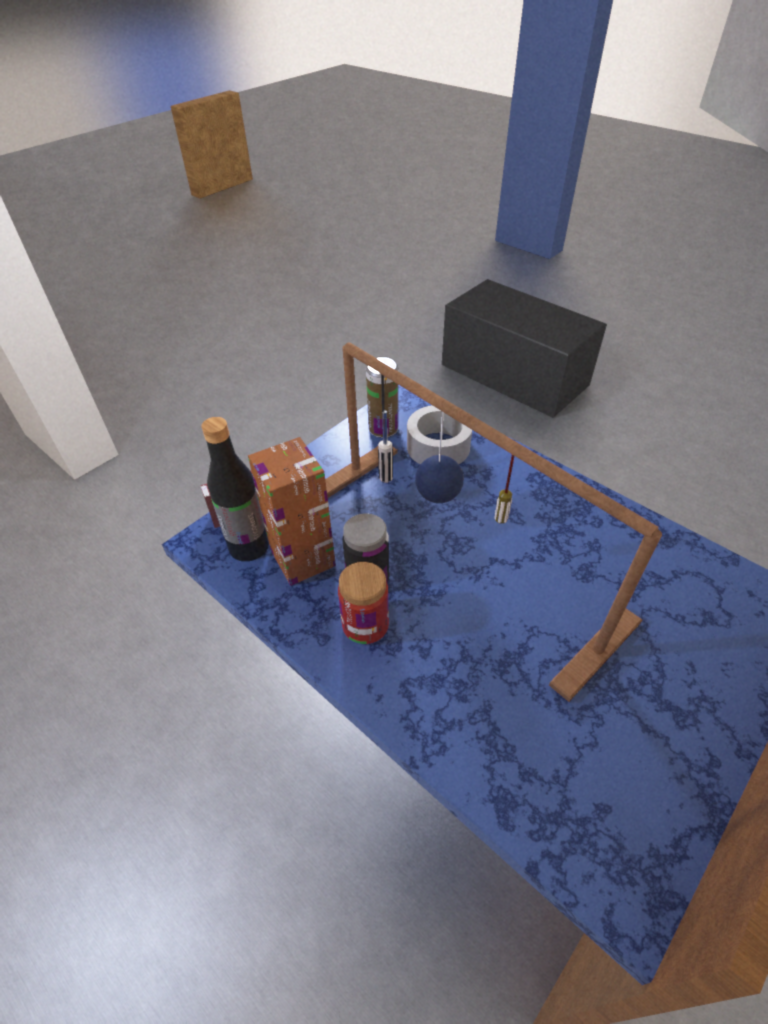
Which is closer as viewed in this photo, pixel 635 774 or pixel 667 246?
pixel 635 774

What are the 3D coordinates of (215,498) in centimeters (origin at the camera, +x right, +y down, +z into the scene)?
(-22.0, -1.8, 79.0)

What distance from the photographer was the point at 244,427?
6.850 feet

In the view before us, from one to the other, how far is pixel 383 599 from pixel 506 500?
0.192 m

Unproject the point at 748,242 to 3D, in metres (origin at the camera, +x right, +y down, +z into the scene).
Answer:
(1.807, -1.336, 2.994)

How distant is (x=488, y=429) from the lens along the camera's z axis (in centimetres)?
69.7

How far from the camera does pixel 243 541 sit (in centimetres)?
84.8

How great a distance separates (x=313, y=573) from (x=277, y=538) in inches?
3.66

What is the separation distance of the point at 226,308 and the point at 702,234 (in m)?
2.400

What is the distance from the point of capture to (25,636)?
1.538 meters

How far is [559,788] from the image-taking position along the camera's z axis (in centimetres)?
66.1

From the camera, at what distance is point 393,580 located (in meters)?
0.854

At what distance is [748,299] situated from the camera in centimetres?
261.9

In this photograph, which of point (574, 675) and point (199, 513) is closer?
point (574, 675)

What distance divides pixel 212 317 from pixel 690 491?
6.521ft

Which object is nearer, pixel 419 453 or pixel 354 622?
pixel 354 622

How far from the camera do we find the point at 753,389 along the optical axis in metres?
2.185
